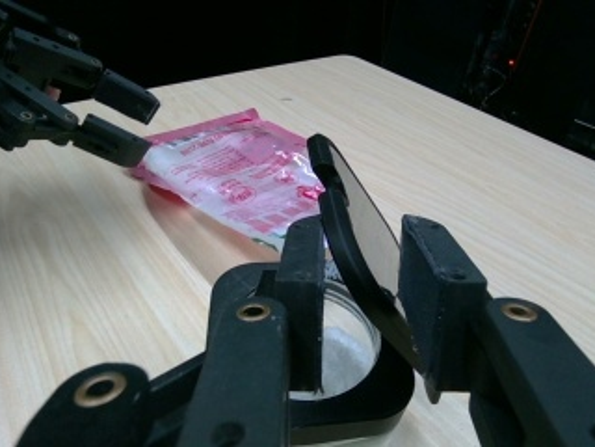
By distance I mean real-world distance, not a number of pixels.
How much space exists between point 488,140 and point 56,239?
1.488ft

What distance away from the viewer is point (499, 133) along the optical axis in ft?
1.613

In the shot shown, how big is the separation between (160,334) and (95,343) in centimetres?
3.5

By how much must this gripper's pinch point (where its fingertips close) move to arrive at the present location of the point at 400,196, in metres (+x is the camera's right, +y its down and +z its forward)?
(0.079, -0.032, 0.259)

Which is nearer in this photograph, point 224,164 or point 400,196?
point 224,164

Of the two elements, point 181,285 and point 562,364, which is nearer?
point 562,364

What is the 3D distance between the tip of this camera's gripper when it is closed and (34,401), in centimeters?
20.0

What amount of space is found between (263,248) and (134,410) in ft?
0.829

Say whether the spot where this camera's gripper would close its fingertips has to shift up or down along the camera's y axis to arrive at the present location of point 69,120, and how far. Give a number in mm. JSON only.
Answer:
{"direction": "up", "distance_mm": 65}

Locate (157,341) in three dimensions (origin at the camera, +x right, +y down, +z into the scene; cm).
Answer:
(-8.1, 6.9, 24.3)

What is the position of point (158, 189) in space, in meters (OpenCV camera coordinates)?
(-0.119, -0.030, 0.359)

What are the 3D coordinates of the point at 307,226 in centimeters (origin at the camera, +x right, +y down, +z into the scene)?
(0.3, 0.1, 10.4)

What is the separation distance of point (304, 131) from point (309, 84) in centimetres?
14.5

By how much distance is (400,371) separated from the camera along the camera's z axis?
0.141m

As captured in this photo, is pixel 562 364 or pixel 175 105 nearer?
pixel 562 364

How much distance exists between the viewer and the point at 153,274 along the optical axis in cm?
28.3

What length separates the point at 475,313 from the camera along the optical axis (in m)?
0.072

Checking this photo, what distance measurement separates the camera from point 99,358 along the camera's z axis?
0.765 feet

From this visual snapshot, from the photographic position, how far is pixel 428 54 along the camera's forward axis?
1.517 metres

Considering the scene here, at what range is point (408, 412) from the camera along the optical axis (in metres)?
0.214

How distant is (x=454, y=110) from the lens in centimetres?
53.7

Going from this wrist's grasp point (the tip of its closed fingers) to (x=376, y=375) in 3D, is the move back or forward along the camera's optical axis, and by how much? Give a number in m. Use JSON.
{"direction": "forward", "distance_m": 0.028}

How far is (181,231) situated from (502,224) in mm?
273

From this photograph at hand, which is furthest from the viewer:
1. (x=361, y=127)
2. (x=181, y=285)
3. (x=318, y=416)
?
(x=361, y=127)

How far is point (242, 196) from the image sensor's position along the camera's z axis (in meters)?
0.297

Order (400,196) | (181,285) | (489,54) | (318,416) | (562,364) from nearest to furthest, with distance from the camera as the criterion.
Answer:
(562,364), (318,416), (181,285), (400,196), (489,54)

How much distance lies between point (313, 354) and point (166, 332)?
19.3 centimetres
